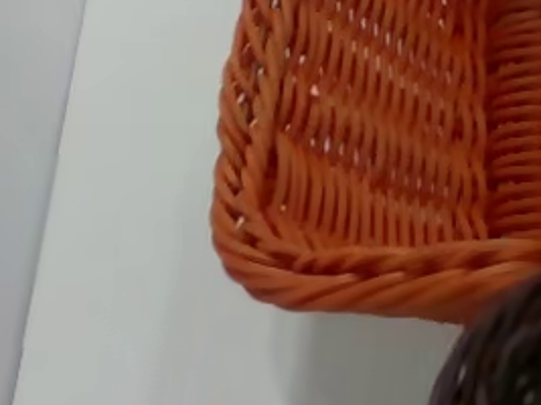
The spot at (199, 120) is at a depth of 0.546m.
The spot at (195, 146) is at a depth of 0.540m.
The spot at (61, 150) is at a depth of 0.584m.
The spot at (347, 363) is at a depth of 0.447m.
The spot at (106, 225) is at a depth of 0.546m.
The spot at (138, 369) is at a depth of 0.498m.
